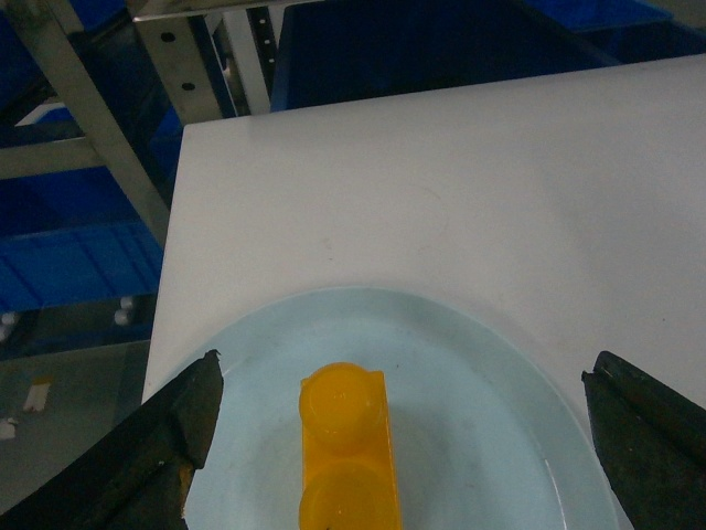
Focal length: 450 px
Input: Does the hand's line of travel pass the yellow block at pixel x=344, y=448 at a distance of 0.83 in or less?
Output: no
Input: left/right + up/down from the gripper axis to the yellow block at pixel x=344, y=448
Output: 0.014 m to the left and 0.044 m down
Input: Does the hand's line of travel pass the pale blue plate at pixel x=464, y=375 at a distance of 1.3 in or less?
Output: no
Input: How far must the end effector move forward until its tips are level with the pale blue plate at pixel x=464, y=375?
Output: 0.073 m
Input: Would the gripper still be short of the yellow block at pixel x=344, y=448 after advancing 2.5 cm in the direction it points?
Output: no
